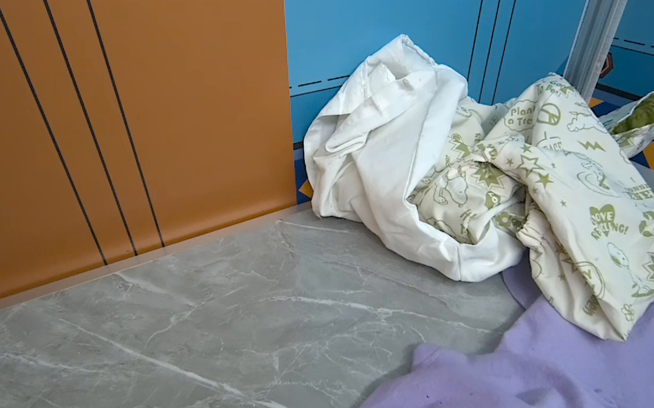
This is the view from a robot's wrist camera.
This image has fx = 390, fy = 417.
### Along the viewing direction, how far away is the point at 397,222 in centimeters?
42.4 cm.

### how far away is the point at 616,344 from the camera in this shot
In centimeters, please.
37.3 cm.

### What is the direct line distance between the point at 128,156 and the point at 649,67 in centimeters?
82.8 cm.

